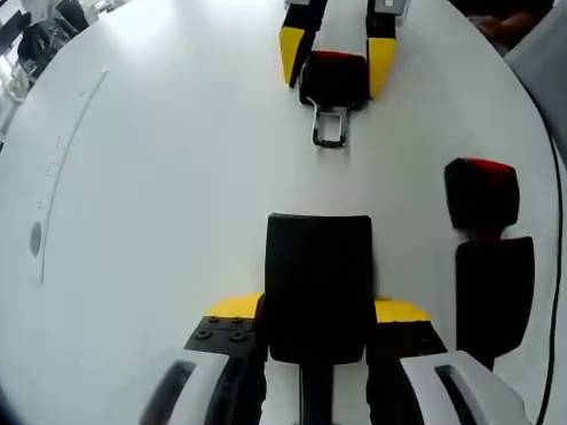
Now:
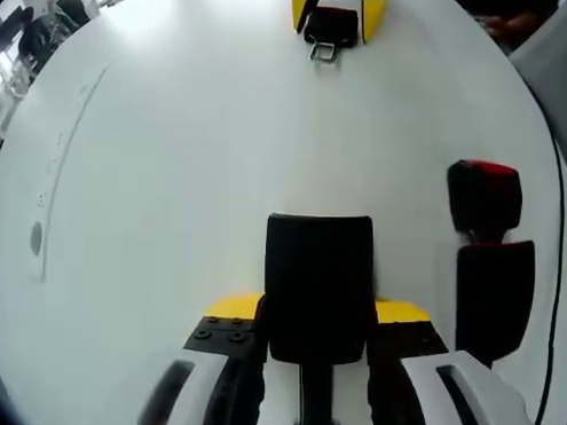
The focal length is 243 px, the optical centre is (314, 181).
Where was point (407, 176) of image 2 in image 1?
[403, 176]
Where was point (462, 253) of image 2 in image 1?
[460, 250]
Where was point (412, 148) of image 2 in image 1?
[409, 148]
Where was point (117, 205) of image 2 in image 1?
[117, 209]
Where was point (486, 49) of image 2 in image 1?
[480, 51]
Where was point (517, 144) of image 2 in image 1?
[513, 143]
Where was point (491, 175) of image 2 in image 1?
[489, 173]
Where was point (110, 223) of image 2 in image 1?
[110, 227]
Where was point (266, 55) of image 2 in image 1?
[263, 61]
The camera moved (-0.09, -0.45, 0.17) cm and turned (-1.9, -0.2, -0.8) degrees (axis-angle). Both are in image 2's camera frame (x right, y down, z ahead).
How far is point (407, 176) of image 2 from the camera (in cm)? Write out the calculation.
Match in image 1: (403, 176)
Lens distortion: small
Without the rotation = (403, 176) rotated by (1.9, 0.2, 0.8) degrees = (404, 169)
Shift in y = 169 - 176 = -7 px, too small to triangulate
Estimated depth ≈ 15.6 cm
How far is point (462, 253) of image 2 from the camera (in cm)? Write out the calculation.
Match in image 1: (460, 250)
Lens distortion: too large to triangulate
Estimated depth ≈ 11.8 cm
